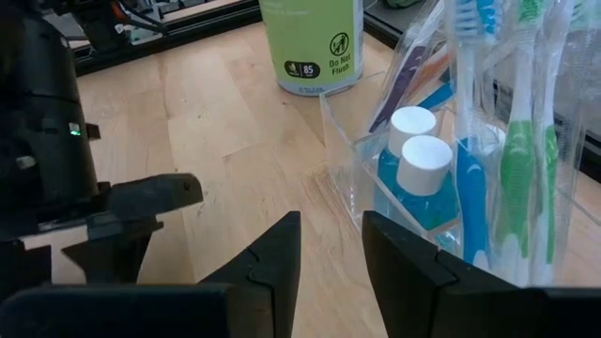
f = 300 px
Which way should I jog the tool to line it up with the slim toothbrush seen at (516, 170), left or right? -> right
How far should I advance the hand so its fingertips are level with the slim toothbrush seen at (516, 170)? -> 19 mm
